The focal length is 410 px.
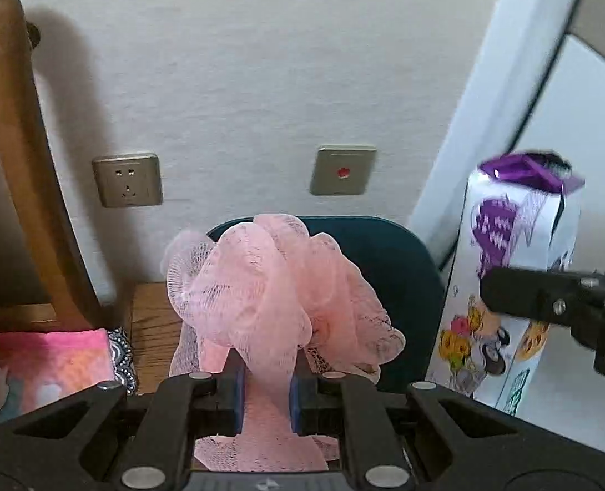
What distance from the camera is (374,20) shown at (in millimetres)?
400

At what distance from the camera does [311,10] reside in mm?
380

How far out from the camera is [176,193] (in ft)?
1.773

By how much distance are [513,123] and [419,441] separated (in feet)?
1.677

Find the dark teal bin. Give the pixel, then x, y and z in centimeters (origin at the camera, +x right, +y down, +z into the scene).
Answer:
(398, 269), at (9.7, 2.4, 41.2)

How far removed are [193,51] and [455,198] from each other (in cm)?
42.2

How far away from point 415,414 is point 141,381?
1.803ft

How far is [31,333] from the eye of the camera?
1.628 ft

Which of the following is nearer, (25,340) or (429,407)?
(429,407)

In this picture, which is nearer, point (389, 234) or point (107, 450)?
point (107, 450)

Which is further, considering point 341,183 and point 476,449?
point 341,183

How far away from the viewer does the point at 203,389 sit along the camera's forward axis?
91 millimetres

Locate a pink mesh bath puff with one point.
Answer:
(276, 294)

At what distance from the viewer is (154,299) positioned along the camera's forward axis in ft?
2.077

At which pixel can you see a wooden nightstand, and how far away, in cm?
[151,325], 60.2 cm

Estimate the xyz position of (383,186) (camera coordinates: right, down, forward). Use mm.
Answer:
(124, -89, 619)

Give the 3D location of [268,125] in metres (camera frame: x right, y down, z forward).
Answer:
(-0.040, -0.146, 0.490)

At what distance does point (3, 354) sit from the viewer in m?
0.484

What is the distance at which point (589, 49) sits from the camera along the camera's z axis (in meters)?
0.347

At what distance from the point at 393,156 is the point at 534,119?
21.0 cm

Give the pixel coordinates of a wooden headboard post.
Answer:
[18, 136]
